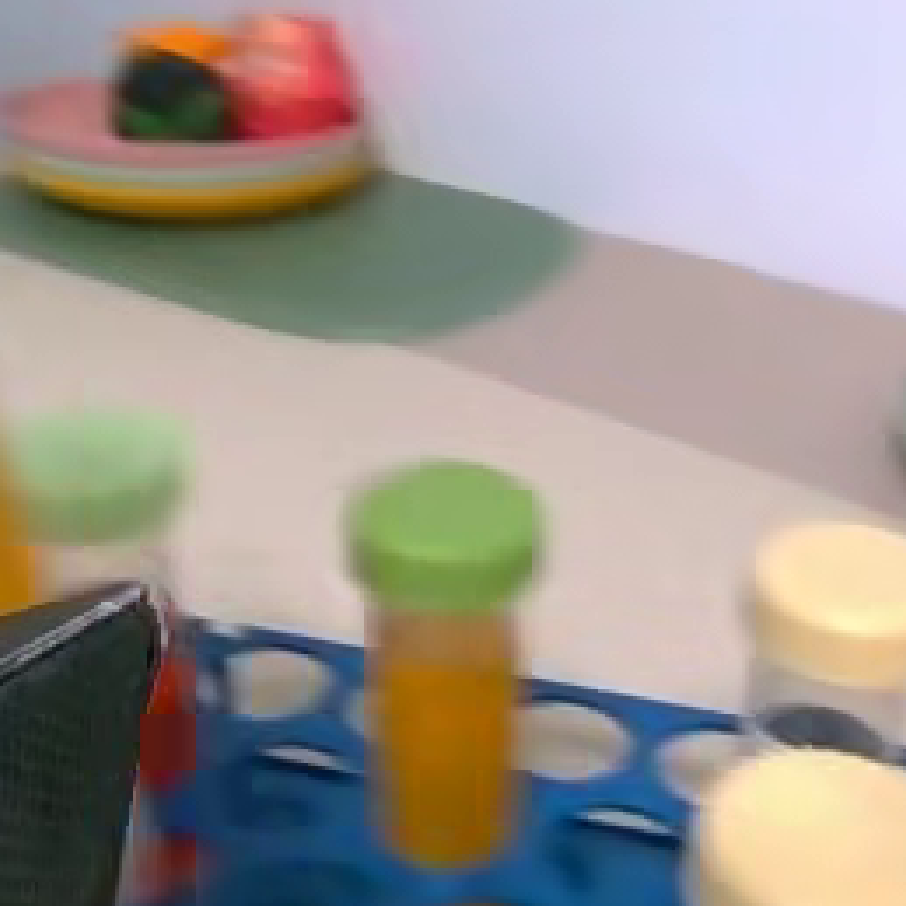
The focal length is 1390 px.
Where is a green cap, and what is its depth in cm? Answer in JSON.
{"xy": [442, 536], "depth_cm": 23.5}
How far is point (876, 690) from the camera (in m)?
0.222
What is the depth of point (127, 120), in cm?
71.4
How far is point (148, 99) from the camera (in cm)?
70.9
